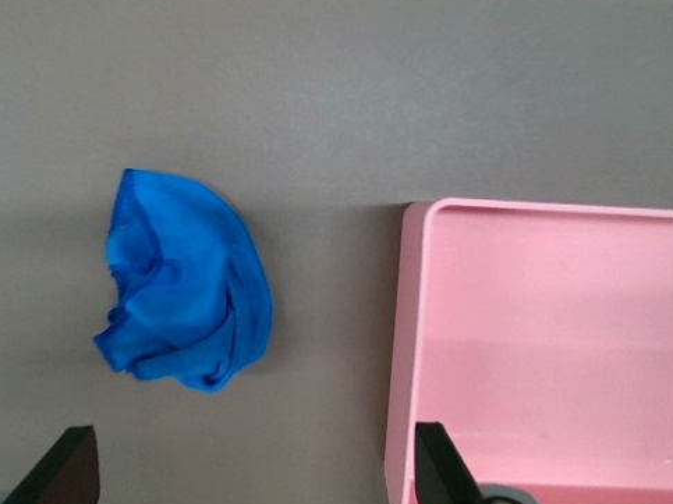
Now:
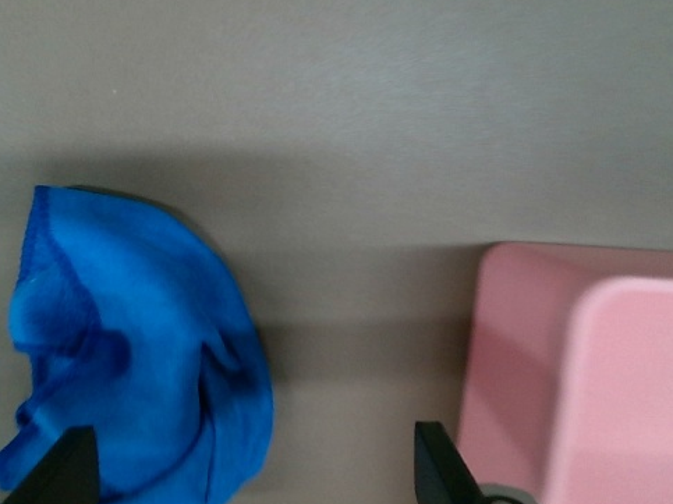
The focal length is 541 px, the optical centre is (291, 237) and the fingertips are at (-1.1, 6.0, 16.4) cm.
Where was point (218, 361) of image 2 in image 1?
[236, 274]
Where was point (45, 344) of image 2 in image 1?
[130, 265]
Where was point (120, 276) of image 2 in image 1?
[176, 222]
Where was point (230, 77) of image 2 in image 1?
[243, 101]
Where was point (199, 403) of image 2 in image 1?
[226, 298]
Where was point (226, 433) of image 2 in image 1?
[242, 318]
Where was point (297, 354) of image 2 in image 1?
[286, 277]
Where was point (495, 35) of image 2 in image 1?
[403, 73]
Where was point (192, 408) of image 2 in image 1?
[222, 300]
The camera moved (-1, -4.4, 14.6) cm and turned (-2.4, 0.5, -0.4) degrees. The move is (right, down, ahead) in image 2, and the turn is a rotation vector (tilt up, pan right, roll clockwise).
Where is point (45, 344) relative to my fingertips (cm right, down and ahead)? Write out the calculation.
Same point in image 1: (130, 265)
Lens distortion: small
With the camera's turn undone = (130, 265) rotated by (2.4, -0.5, 0.4) degrees = (125, 241)
Disparity in y = 241 - 344 = -103 px
Pixels from centre = 241 - 237 = 4 px
Depth = (focal length * move down - pixels from centre * move ahead) / disparity = (541 * (-4.4) - 4 * 14.6) / (-103) = (-2380.4 - 58.4) / (-103) = -2438.8 / (-103) = 23.7 cm
Right of the camera = (x - centre x) * depth / focal length = (45 - 291) * 23.7 / 541 = -10.8 cm
Down from the camera = (y - centre y) * depth / focal length = (344 - 237) * 23.7 / 541 = 4.7 cm
Offset = (right, down, depth) - fingertips = (-10.8, 4.7, 23.7) - (-1.1, 6.0, 16.4) = (-9.7, -1.3, 7.3) cm
Between the fingers? no
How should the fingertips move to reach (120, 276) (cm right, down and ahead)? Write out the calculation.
Same point in image 1: (176, 222)
Lens distortion: small
With the camera's turn undone = (176, 222) rotated by (2.4, -0.5, 0.4) degrees = (171, 198)
Disparity in y = 198 - 276 = -78 px
Pixels from centre = 198 - 237 = -39 px
Depth = (focal length * move down - pixels from centre * move ahead) / disparity = (541 * (-4.4) - (-39) * 14.6) / (-78) = (-2380.4 - (-569.4)) / (-78) = -1811 / (-78) = 23.2 cm
Right of the camera = (x - centre x) * depth / focal length = (120 - 291) * 23.2 / 541 = -7.3 cm
Down from the camera = (y - centre y) * depth / focal length = (276 - 237) * 23.2 / 541 = 1.7 cm
Offset = (right, down, depth) - fingertips = (-7.3, 1.7, 23.2) - (-1.1, 6.0, 16.4) = (-6.2, -4.3, 6.8) cm
Between the fingers? no
